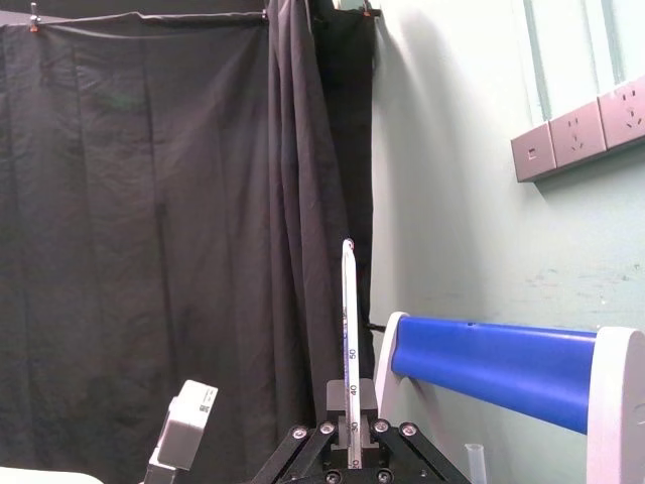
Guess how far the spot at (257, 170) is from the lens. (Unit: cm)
116.6 cm
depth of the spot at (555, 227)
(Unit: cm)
72.5 cm
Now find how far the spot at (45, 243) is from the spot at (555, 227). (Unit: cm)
124.0 cm
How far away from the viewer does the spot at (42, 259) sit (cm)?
107.0 cm
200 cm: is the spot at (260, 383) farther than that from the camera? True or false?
False
